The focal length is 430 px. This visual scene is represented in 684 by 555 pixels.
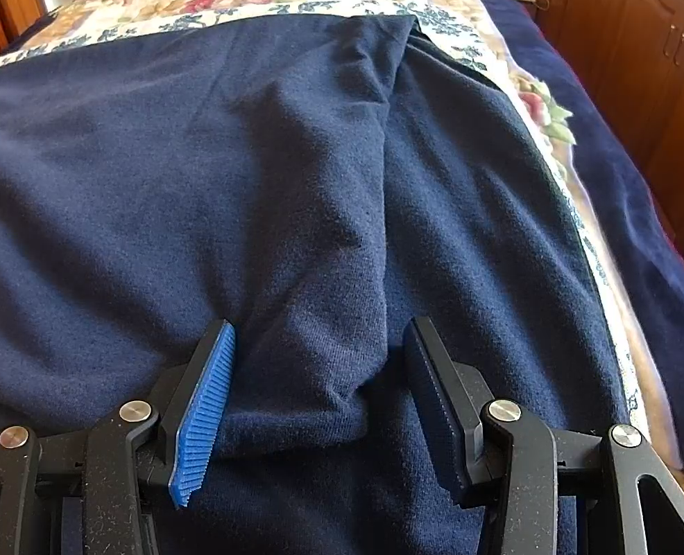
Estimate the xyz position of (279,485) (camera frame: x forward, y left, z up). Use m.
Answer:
(0.101, 0.015, -0.054)

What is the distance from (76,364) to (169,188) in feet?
0.257

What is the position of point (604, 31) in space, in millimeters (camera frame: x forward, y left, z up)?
(1099, -940, 812)

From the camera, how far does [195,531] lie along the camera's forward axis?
0.093 metres

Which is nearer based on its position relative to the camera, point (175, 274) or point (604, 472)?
point (604, 472)

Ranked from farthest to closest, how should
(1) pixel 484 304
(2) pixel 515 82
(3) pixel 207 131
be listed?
(2) pixel 515 82, (3) pixel 207 131, (1) pixel 484 304

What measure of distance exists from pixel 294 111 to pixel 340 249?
7.9 cm

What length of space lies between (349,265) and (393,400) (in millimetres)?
39

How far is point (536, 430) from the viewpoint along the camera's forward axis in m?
0.075

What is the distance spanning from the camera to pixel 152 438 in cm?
7.5

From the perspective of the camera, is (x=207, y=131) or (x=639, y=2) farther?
(x=639, y=2)

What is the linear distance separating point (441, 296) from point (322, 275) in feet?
0.125

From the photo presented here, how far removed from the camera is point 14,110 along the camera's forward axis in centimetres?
19.9

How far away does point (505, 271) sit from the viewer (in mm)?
136

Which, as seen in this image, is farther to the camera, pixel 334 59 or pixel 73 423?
pixel 334 59

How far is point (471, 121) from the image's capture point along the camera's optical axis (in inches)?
6.96

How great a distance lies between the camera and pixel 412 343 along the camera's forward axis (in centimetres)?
10.9

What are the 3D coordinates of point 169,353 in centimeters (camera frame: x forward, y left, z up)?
(11.8, 5.0, -2.4)

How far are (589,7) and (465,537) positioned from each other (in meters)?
1.711

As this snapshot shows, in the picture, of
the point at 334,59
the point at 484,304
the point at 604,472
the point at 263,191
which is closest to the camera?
the point at 604,472

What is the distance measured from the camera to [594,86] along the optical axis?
4.109 ft

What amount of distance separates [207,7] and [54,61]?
0.868 meters

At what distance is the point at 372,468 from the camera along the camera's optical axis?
10.2 cm
